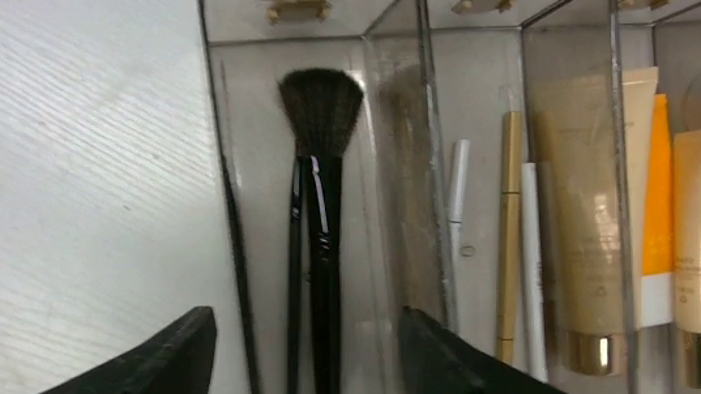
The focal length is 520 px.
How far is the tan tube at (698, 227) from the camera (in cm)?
24.9
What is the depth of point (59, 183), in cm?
21.6
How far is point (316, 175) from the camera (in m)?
0.23
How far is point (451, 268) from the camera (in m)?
0.19
